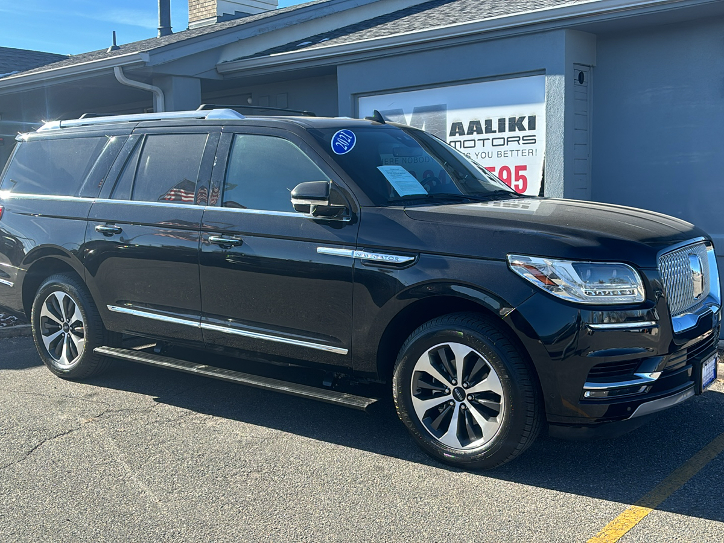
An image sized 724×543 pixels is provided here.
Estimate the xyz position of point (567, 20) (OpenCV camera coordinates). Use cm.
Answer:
(204, -249, 771)

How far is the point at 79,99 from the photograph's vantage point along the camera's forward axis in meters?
14.2

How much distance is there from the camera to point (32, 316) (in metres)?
6.44

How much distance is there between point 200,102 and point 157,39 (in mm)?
3191

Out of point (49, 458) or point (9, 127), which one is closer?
point (49, 458)

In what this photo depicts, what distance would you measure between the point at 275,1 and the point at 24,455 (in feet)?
57.1

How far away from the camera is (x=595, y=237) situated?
400 centimetres

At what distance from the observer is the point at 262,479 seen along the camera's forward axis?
4224mm

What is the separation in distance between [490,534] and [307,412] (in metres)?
2.12

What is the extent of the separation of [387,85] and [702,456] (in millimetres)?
6190

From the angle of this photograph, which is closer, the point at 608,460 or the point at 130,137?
the point at 608,460

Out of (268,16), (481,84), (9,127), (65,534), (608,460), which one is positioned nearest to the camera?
(65,534)

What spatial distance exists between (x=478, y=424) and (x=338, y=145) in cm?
196

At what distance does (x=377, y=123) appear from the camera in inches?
218

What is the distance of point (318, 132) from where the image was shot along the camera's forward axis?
16.5ft

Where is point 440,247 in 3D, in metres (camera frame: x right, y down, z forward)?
(0.43, -0.13, 4.26)

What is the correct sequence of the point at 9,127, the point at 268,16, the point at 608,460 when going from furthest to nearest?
the point at 9,127 > the point at 268,16 > the point at 608,460

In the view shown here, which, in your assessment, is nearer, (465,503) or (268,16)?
(465,503)

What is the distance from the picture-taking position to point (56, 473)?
4345mm

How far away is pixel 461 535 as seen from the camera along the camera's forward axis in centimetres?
353

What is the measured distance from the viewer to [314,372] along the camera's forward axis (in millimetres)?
4931

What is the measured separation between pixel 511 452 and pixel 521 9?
18.5 ft

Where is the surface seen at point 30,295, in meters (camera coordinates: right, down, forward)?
(-2.77, 0.20, 6.56)
